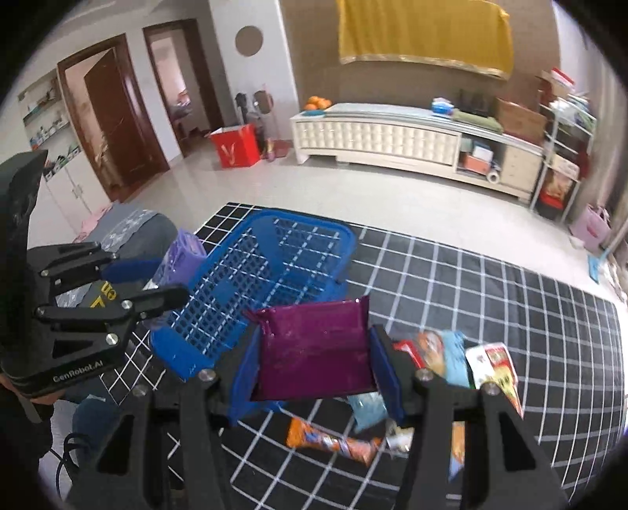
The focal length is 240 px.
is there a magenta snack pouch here Yes.
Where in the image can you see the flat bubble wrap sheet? No flat bubble wrap sheet visible.
